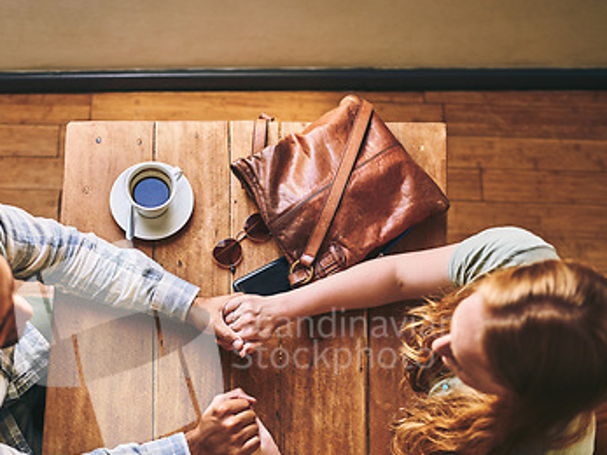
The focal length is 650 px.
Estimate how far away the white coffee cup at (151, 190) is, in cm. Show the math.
Edge pixels: (153, 162), (153, 218)
Actual size across the line of sight ≈ 11.7 cm
Size in the image = 218 - 162 = 56 px
Depth = focal length · actual size / size in the image = 650 · 11.7 / 56 = 135.8 cm
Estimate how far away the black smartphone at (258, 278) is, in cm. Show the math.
Edge pixels: (235, 292), (289, 264)
Actual size across the line of sight ≈ 12.9 cm
Size in the image = √((289 - 235)² + (292 - 264)²) = 61 px
Depth = focal length · actual size / size in the image = 650 · 12.9 / 61 = 137.5 cm
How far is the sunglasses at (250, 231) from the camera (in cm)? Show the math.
Edge pixels: (216, 264), (264, 223)
Actual size across the line of sight ≈ 13.5 cm
Size in the image = √((264 - 216)² + (264 - 223)²) = 63 px
Depth = focal length · actual size / size in the image = 650 · 13.5 / 63 = 139.3 cm
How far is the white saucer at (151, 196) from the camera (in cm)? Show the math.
Edge pixels: (108, 201), (195, 201)
Actual size across the line of sight ≈ 18.2 cm
Size in the image = 195 - 108 = 87 px
Depth = focal length · actual size / size in the image = 650 · 18.2 / 87 = 136.0 cm
